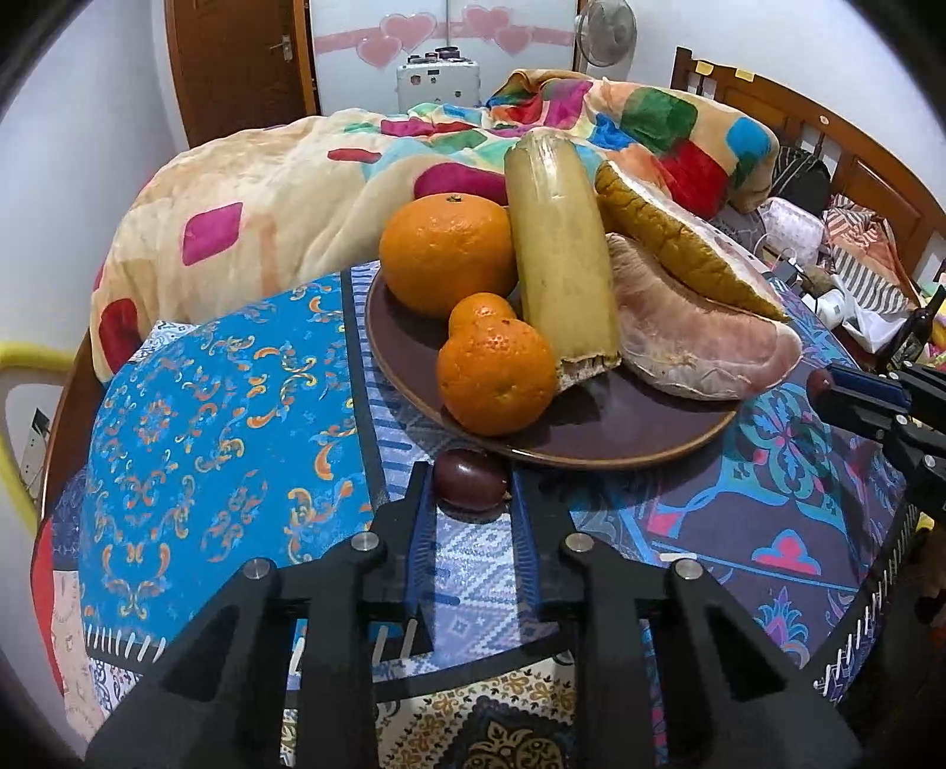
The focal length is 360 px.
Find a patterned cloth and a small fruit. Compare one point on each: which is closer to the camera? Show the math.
Patterned cloth: pixel (207, 414), depth ≈ 14.6 cm
Small fruit: pixel (469, 478), depth ≈ 11.4 cm
Depths: 11.4 < 14.6
Closer: small fruit
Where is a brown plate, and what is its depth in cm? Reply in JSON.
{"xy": [621, 438], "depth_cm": 12.1}
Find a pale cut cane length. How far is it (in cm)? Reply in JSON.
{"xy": [559, 254], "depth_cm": 12.0}
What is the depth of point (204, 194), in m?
0.358
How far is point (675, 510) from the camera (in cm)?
11.2
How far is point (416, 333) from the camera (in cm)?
16.3
